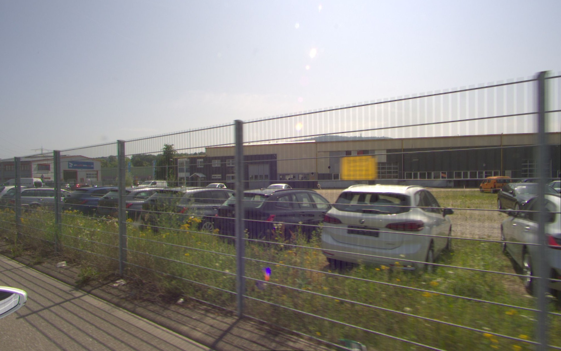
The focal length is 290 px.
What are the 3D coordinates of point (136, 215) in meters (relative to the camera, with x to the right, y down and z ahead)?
(-2.22, 0.51, 4.40)

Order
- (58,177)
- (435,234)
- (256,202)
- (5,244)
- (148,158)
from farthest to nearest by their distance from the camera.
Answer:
(5,244), (58,177), (435,234), (148,158), (256,202)

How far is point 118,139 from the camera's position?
4.38 meters

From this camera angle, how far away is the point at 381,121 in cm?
226

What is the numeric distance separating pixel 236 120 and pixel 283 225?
2473 millimetres

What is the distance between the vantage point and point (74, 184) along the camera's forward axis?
17.9 feet

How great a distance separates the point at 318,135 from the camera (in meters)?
2.57

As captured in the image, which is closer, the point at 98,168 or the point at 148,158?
the point at 148,158

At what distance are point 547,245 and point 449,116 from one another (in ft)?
10.4

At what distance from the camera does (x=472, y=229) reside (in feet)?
33.1

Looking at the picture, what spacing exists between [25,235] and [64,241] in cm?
223

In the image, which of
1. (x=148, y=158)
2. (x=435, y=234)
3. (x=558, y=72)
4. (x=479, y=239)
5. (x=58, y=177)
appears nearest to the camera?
(x=558, y=72)

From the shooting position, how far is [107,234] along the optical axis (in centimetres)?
556

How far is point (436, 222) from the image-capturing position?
5039 mm

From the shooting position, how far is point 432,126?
2058mm

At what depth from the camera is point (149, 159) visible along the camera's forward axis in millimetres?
3932

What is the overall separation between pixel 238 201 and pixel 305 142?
52.3 meters

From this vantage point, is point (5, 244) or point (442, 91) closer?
point (442, 91)

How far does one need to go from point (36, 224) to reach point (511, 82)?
8.72 metres

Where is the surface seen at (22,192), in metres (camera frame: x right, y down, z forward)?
(-6.49, 0.28, 7.20)

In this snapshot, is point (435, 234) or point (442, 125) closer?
point (442, 125)

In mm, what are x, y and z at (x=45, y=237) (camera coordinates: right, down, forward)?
(-5059, 1163, 6158)

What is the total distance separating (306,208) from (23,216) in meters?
7.94
